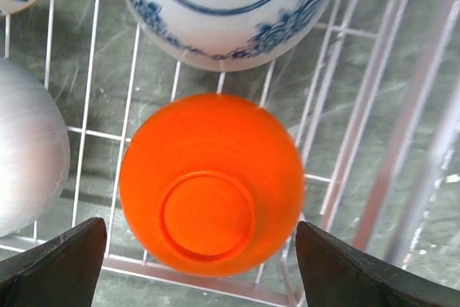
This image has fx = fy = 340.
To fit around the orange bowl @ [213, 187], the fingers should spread 10cm.
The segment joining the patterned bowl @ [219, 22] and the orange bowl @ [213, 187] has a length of 7cm.
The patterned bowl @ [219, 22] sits 15cm from the camera.
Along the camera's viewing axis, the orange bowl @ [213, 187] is 16cm out.
